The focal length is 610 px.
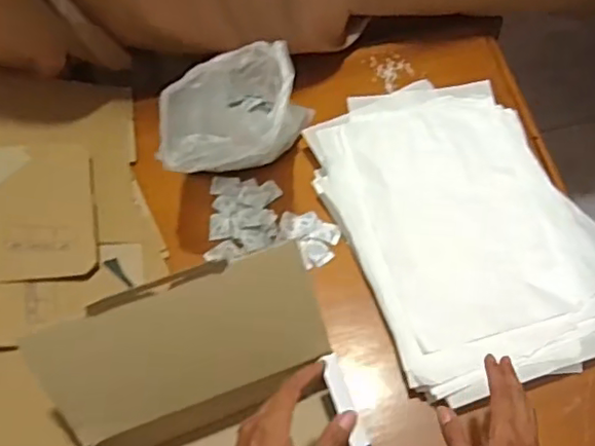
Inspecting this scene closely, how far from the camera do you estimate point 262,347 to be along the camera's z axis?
0.647 meters

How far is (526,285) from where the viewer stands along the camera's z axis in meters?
0.761

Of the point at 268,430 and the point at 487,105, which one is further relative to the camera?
the point at 487,105

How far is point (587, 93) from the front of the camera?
1872mm

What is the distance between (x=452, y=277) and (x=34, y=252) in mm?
521

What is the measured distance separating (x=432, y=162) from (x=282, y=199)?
216 mm

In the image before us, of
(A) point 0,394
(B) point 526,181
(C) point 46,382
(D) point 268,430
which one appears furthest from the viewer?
(B) point 526,181

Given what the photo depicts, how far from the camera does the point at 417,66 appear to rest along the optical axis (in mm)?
952

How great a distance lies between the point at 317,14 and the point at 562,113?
1.361m

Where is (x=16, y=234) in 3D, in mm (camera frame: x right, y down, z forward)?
(-340, 17, 781)

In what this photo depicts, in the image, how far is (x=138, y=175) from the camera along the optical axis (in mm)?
884

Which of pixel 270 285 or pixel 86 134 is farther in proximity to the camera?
pixel 86 134

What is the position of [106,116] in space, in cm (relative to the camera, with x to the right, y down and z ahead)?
(-26.8, -14.8, 91.5)

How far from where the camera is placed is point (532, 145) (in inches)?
34.47

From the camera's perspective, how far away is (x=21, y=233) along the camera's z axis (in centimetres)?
78.4

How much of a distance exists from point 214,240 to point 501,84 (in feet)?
1.608

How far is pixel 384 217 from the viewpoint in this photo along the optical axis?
0.806 metres

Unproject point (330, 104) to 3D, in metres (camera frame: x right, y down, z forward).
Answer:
(0.052, -0.177, 0.947)

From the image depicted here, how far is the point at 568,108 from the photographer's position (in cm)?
191.5

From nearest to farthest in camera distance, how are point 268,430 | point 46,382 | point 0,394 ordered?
point 268,430 → point 46,382 → point 0,394

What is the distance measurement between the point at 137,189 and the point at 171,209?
5.2 cm

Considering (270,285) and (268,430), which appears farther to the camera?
(270,285)

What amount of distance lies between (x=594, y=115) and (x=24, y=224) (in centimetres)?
168.9
